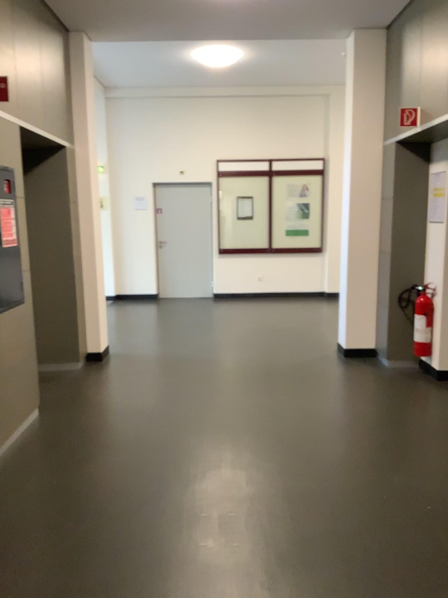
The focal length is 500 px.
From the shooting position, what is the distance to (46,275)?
4.56 m

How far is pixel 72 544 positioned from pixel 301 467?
1310mm

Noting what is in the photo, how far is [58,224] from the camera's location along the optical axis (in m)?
4.59

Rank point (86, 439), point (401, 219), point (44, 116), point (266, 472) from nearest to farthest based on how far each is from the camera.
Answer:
point (266, 472) < point (86, 439) < point (44, 116) < point (401, 219)

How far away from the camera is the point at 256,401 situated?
3934 millimetres

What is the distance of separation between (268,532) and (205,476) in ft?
1.93

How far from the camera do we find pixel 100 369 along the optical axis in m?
4.78

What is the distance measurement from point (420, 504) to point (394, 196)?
286 centimetres

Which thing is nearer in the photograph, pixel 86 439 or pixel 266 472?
pixel 266 472

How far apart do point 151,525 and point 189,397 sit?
1.69 metres

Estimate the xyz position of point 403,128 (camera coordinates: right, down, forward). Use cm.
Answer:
(145, -136, 406)

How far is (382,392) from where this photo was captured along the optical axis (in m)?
4.11

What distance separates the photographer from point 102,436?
3.34 meters

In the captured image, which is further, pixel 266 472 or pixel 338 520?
pixel 266 472

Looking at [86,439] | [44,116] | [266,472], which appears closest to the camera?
[266,472]

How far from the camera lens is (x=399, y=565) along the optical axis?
2.11 meters

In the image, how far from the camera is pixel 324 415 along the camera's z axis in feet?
12.0

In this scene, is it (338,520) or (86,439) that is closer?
(338,520)

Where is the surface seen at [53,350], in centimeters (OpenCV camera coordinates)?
(-158, 49, 462)

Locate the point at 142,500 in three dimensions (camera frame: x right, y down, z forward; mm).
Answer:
(-426, 1043, 2588)

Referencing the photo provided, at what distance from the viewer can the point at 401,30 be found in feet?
13.9

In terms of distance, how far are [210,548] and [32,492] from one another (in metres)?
1.05

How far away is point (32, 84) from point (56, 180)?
0.96 meters
